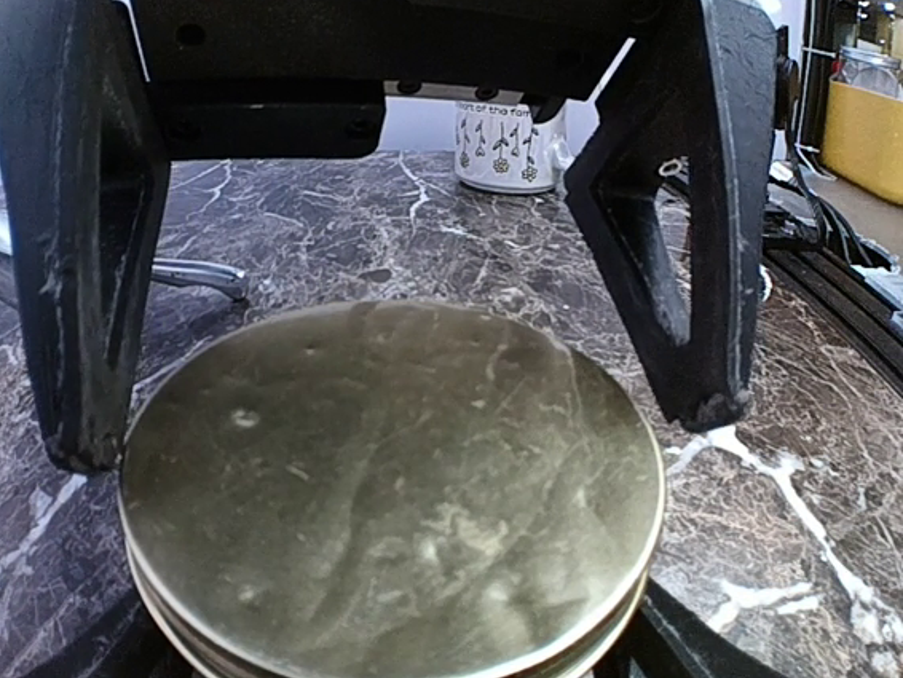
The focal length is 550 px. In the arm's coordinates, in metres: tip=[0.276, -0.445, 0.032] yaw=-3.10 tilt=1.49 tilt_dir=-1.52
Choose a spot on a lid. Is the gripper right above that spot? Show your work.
Lid: at (394, 492)
Spot straight below the gripper: (391, 597)
Error right in the image ≈ 0.001 m
Error up in the image ≈ -0.006 m (measured in the arm's xy plane; from this camera angle, the point appears above the landing spot)
Image right, in the arm's axes = (cos(yaw), sin(yaw)) = (cos(-3.10), sin(-3.10)) = (-0.999, -0.042)
Image up, in the arm's axes = (-sin(yaw), cos(yaw)) = (0.042, -0.999)
Move = error right × image right + error up × image up = 0.001 × (-0.999, -0.042) + (-0.006) × (0.042, -0.999) = (-0.001, 0.006) m
New position = tip + move = (0.276, -0.445) + (-0.001, 0.006) = (0.275, -0.439) m
Distance to move = √((-0.001)² + 0.006²) = 0.006 m
Lined up (within 0.02 m)? 0.006 < 0.02, so yes
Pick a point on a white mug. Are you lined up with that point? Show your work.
White mug: at (508, 153)
Spot straight below the gripper: (391, 597)
Error right in the image ≈ 0.088 m
Error up in the image ≈ 0.329 m
Image right, in the arm's axes = (cos(yaw), sin(yaw)) = (cos(-3.10), sin(-3.10)) = (-0.999, -0.042)
Image up, in the arm's axes = (-sin(yaw), cos(yaw)) = (0.042, -0.999)
Move = error right × image right + error up × image up = 0.088 × (-0.999, -0.042) + 0.329 × (0.042, -0.999) = (-0.074, -0.332) m
New position = tip + move = (0.276, -0.445) + (-0.074, -0.332) = (0.202, -0.777) m
Distance to move = √((-0.074)² + (-0.332)²) = 0.340 m
Lined up (within 0.02 m)? 0.340 ≥ 0.02, so no
